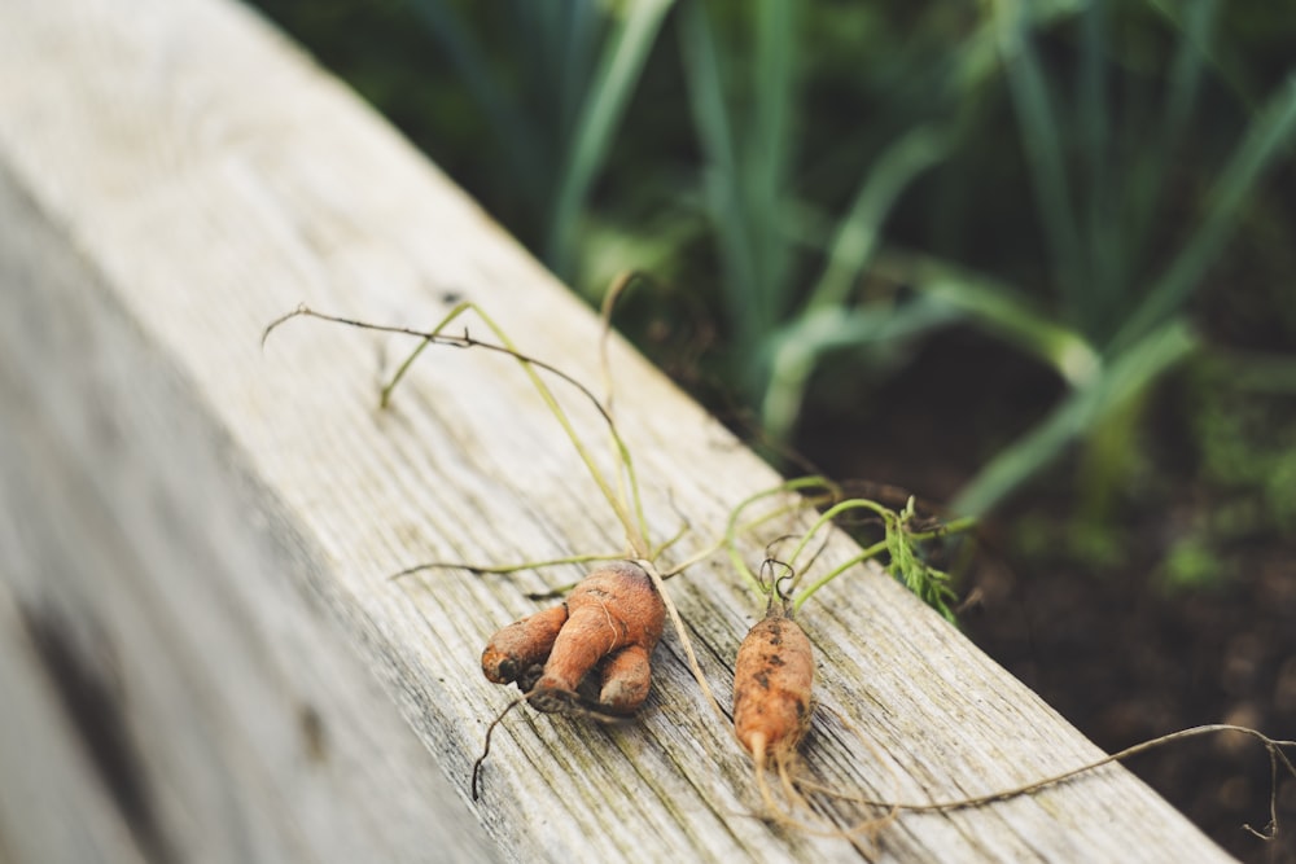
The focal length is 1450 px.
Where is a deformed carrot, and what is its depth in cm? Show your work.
Pixel: (585, 645)
Edge pixels: (497, 683), (664, 604)
Size in the image = √((664 − 497)² + (683 − 604)²) = 185 px
Actual size ≈ 4.9 cm
Distance from the camera = focal length × actual size / size in the image = 1450 × 4.9 / 185 = 38.4 cm
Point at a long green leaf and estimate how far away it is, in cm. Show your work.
Pixel: (1075, 419)
Edge pixels: (955, 512), (1189, 330)
Size in the image = √((1189 − 955)² + (512 − 330)²) = 296 px
Actual size ≈ 13.8 cm
Distance from the camera = focal length × actual size / size in the image = 1450 × 13.8 / 296 = 67.6 cm
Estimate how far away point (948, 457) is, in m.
0.82
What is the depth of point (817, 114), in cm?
92.0
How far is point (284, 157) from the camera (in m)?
0.59
